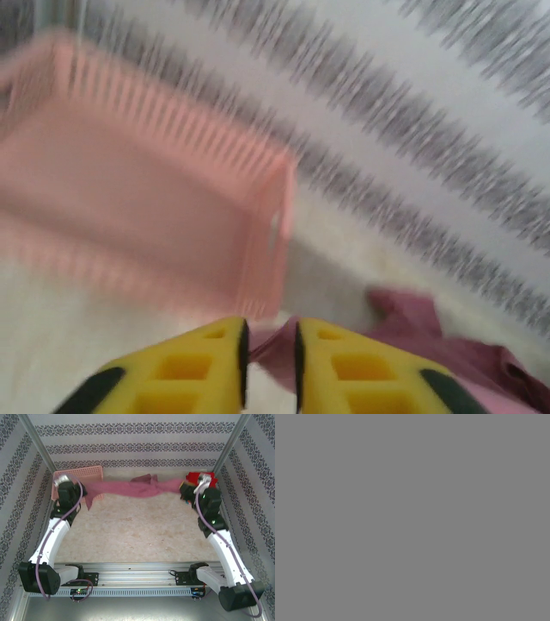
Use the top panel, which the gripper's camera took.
If the gripper moves 84 centimeters in the direction it points, is it still short of the pink plastic lattice basket at (172,189), or not?
[A] No
[B] Yes
A

distance left right from fingers to the pink plastic lattice basket at (172,189)?
[A] left 13.4 centimeters
[B] right 13.4 centimeters
A

